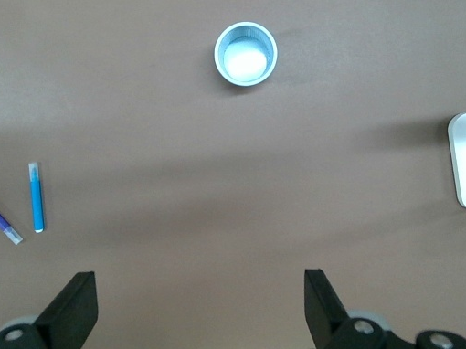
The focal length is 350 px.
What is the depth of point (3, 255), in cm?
68.3
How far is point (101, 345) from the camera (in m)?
0.69
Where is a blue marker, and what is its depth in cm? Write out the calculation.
Location: (34, 169)
Opposite edges: (34, 162), (39, 232)
Apparent span = √((39 − 34)² + (232 − 162)²) = 70 px
Physical span ≈ 13.3 cm
Distance = focal length × physical span / apparent span = 350 × 13.3 / 70 = 66.5 cm
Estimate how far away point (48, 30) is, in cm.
61.8
